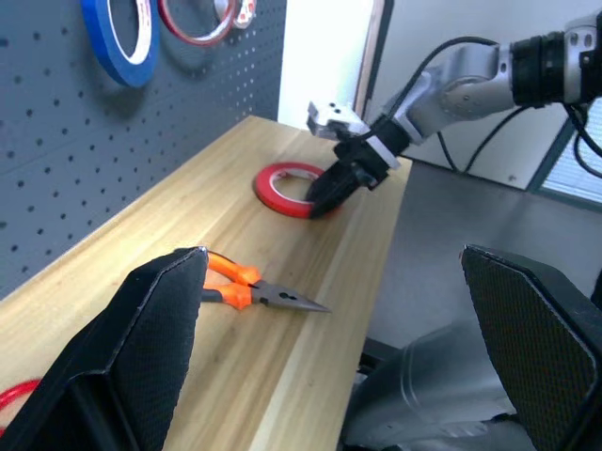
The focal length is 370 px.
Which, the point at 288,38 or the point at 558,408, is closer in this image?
the point at 558,408

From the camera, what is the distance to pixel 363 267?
413 mm

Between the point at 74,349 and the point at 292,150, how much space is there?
0.549 meters

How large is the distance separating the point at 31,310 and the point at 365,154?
0.349 m

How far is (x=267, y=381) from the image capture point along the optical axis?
29.6 cm

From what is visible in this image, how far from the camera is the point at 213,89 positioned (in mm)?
510

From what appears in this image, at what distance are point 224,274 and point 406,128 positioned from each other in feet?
0.826

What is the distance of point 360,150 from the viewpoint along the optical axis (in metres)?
0.411

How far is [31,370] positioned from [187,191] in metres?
0.254

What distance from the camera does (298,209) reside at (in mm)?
453

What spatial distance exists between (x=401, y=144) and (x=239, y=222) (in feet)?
0.680

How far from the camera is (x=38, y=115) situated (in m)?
0.273

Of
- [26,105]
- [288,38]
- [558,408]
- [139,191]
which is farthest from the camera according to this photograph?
[288,38]

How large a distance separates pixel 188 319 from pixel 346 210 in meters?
0.415

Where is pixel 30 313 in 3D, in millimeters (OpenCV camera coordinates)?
(-223, 71, 303)

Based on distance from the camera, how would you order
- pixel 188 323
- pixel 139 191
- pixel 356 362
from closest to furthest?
pixel 188 323 → pixel 356 362 → pixel 139 191

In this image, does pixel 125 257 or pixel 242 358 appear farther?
pixel 125 257

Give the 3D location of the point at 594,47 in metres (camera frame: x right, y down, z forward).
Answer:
(0.233, -0.142, 0.287)

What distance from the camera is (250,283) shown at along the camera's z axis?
0.343 m

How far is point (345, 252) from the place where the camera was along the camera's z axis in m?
0.429

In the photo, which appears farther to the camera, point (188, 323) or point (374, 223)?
point (374, 223)

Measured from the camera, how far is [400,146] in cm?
42.2

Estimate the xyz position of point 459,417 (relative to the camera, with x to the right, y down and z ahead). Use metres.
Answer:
(0.152, 0.181, 0.347)
